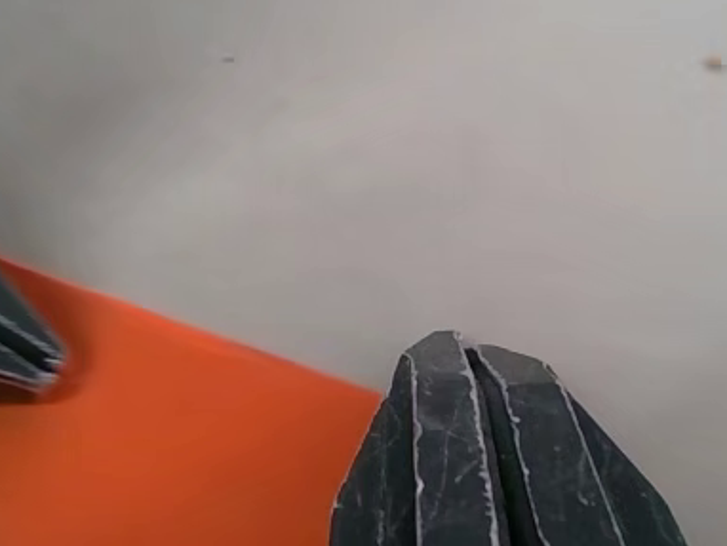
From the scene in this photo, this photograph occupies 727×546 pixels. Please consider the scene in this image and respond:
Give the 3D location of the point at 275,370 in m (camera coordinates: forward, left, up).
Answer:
(0.106, 0.012, -0.014)

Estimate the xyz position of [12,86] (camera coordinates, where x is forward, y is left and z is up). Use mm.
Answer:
(132, 60, 32)

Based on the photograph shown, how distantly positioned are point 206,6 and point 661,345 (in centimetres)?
10.1

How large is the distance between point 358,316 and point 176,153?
4.3 centimetres

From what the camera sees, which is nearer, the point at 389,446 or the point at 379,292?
the point at 389,446

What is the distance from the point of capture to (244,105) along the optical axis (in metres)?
0.130

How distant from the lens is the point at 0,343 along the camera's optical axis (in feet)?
0.335

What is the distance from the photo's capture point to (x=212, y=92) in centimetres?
13.2

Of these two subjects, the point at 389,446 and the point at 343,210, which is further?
the point at 343,210

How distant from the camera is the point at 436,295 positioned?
0.112 metres

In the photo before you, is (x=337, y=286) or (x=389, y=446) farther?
(x=337, y=286)

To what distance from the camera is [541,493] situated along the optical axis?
6.4 cm

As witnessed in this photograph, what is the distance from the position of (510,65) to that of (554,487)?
8.9 centimetres

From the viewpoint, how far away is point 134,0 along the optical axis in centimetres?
14.2

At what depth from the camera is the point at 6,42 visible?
5.40 inches

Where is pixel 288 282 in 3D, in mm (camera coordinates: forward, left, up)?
(114, 11, -1)

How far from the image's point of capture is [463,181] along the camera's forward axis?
121 millimetres

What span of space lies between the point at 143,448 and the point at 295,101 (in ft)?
0.207

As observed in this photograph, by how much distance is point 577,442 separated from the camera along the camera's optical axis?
69 mm

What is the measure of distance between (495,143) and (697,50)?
44mm
